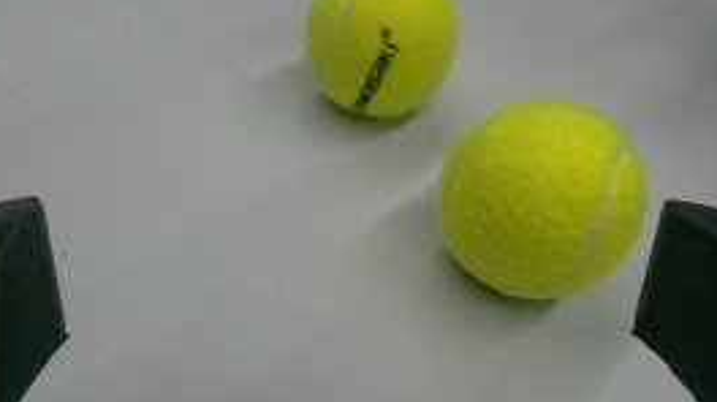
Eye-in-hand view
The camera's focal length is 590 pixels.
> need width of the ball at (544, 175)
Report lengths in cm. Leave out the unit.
6.2
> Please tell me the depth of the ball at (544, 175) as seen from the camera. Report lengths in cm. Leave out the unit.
17.6
